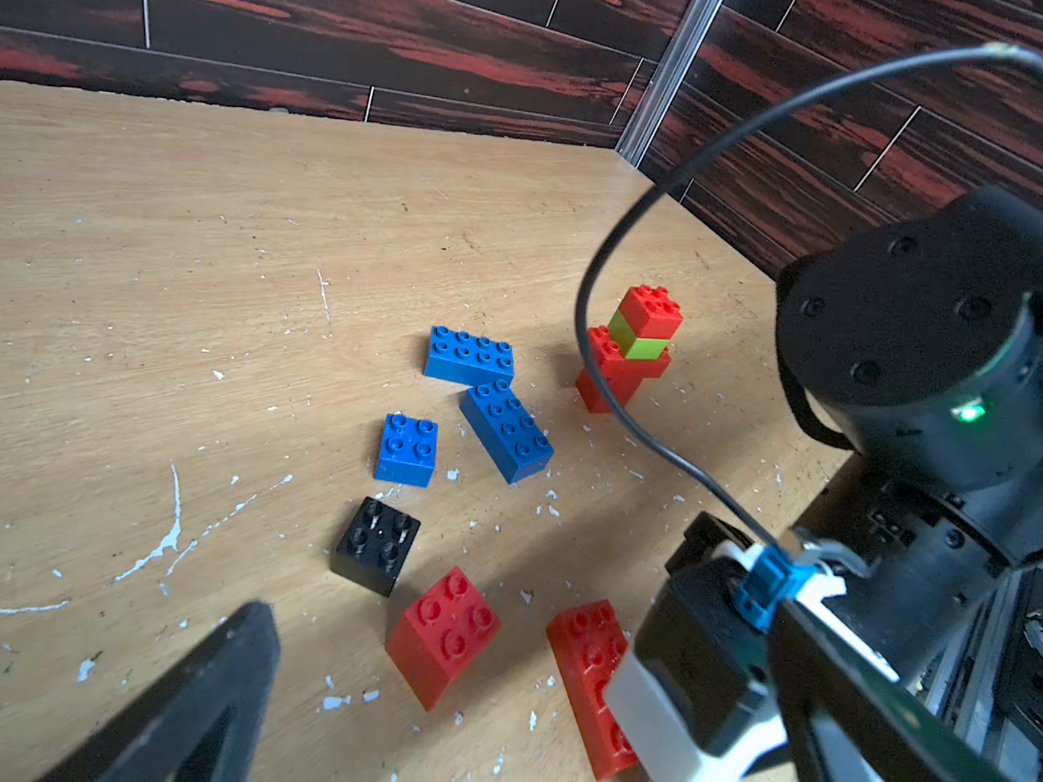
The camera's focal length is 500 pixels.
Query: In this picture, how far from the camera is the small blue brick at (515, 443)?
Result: 31.5 cm.
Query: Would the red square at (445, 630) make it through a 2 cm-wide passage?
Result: No.
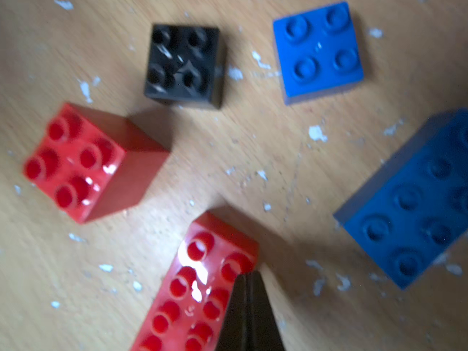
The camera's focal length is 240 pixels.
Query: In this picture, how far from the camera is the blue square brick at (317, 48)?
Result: 9.7 cm.
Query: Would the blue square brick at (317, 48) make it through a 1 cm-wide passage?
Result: No.
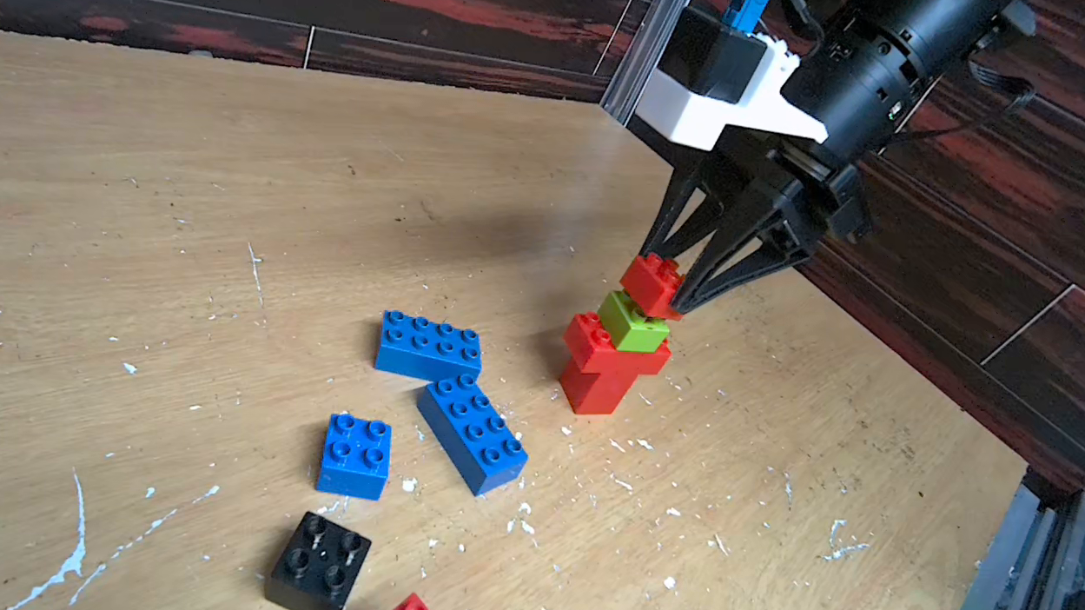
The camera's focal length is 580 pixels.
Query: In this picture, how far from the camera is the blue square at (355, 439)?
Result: 28.5 cm.
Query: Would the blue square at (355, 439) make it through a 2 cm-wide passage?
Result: No.
